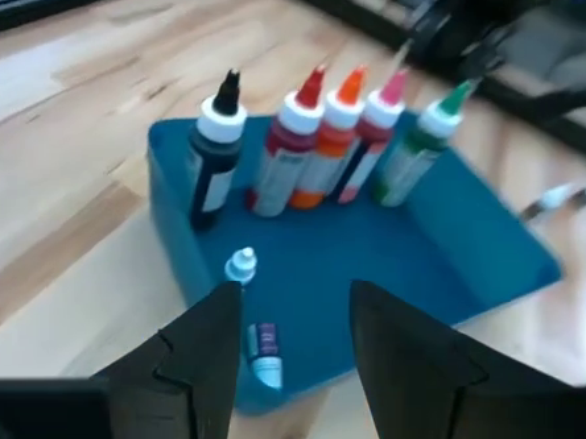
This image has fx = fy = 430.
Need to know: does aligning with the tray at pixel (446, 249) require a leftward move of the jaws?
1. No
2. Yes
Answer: 1
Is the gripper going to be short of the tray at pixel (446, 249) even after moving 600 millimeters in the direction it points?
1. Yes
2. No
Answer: 2
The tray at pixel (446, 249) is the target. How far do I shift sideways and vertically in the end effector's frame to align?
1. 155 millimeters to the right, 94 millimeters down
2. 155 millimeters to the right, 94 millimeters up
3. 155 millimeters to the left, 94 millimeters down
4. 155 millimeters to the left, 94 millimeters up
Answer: 1
